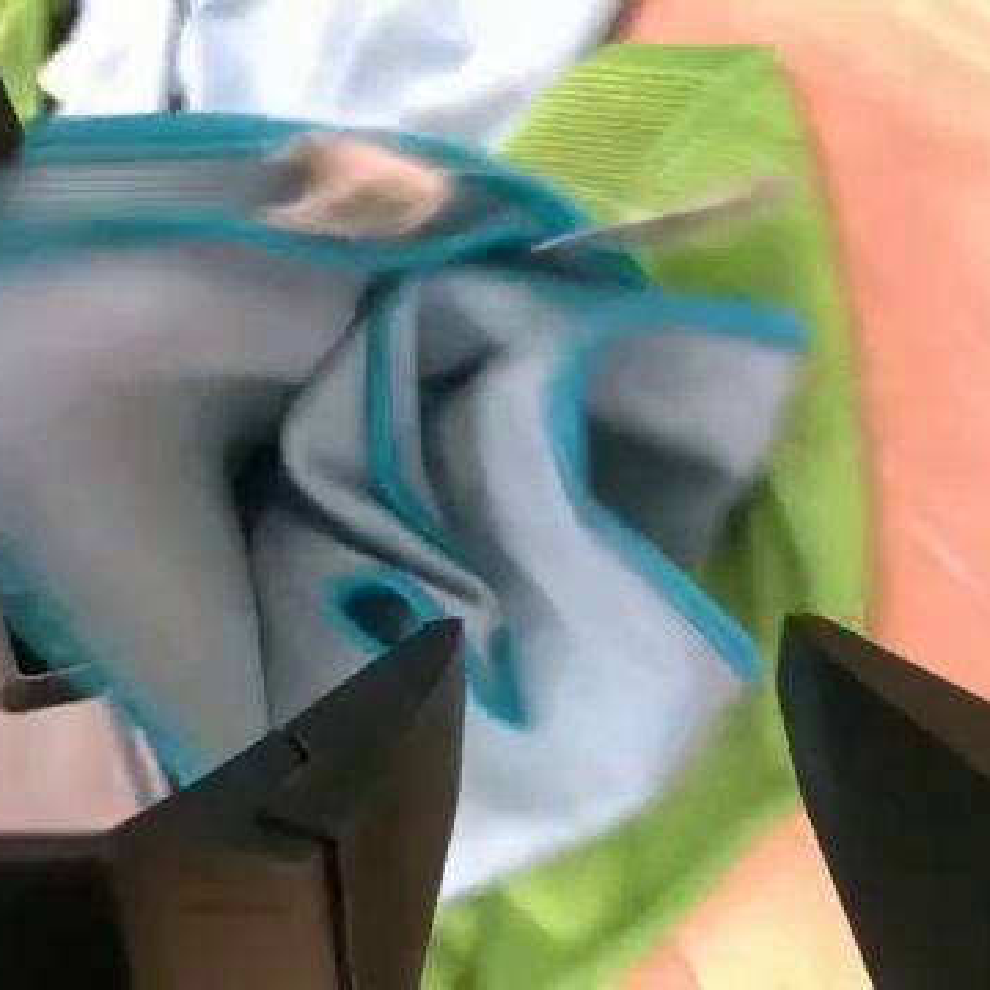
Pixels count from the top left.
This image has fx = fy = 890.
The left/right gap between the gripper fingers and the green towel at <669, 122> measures 2.0 cm to the right.
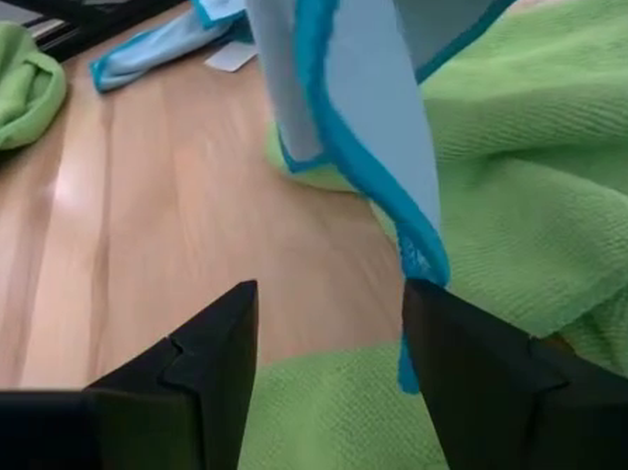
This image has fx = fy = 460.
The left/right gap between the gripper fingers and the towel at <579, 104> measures 8.9 cm to the right.
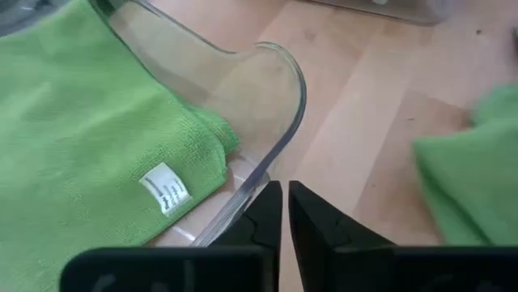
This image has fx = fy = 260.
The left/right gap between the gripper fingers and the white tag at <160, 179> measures 7.5 cm to the left.
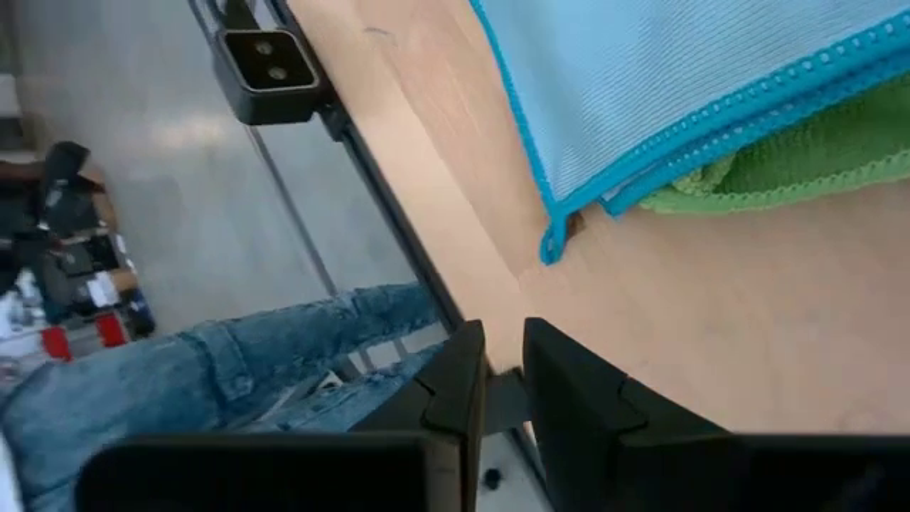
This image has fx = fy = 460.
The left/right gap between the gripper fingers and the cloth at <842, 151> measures 7.9 cm to the right.
